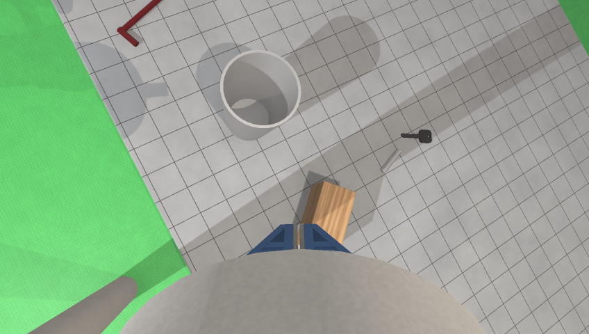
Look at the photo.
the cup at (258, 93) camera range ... 477 mm
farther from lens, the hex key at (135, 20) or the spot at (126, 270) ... the spot at (126, 270)
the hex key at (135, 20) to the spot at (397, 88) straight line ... 368 mm
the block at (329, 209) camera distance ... 446 mm
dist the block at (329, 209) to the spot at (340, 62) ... 222 mm
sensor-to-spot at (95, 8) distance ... 469 mm
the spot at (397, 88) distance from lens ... 555 mm
